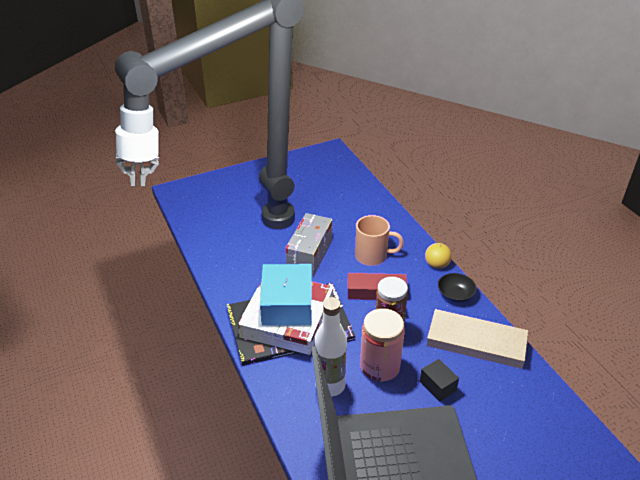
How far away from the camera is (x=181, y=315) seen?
256.8 centimetres

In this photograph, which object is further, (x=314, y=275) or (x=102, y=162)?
(x=102, y=162)

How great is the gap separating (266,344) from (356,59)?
291.0 centimetres

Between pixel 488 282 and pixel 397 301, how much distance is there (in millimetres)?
1466

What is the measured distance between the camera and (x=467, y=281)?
153.0 centimetres

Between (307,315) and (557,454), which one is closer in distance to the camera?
(557,454)

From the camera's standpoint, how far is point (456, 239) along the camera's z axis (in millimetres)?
2907

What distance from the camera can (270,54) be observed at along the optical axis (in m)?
1.433

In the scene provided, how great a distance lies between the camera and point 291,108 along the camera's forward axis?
3.769 metres

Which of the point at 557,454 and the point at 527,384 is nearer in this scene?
the point at 557,454

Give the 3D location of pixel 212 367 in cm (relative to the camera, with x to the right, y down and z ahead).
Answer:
(-38.2, 45.3, 237.7)

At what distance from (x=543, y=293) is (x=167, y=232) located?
160.4cm

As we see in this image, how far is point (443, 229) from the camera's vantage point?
2.958 meters

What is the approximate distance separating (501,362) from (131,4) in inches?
160.43

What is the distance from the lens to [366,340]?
1279 millimetres

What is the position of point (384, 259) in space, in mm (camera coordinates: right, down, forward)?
(155, 47, 1606)

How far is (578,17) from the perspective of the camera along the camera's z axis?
10.563 feet
